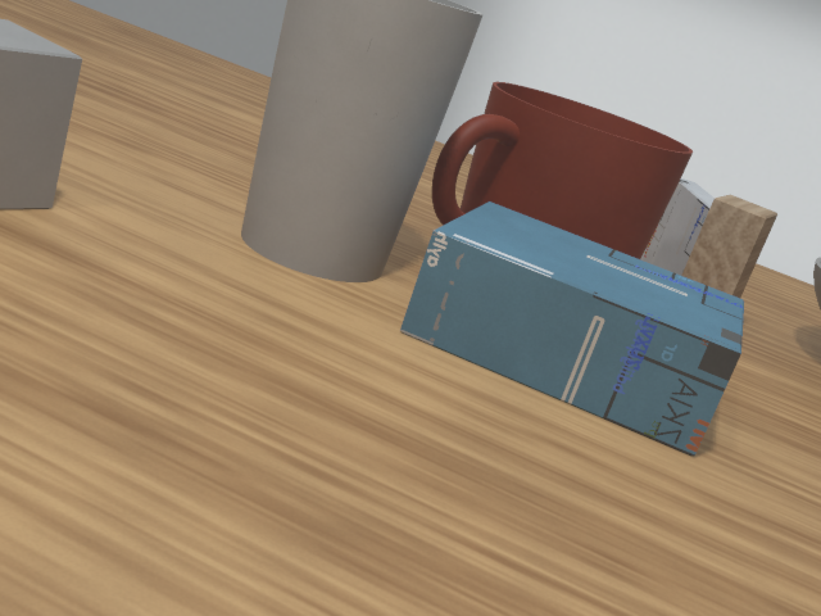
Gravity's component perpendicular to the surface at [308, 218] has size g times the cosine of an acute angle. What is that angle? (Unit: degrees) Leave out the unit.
86

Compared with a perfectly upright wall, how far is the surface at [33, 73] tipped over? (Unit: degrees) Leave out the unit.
0

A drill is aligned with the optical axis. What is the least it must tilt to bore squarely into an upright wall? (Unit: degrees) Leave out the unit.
19

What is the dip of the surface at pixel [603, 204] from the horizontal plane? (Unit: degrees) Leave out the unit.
86

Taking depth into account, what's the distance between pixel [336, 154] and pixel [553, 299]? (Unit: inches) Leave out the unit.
3.6

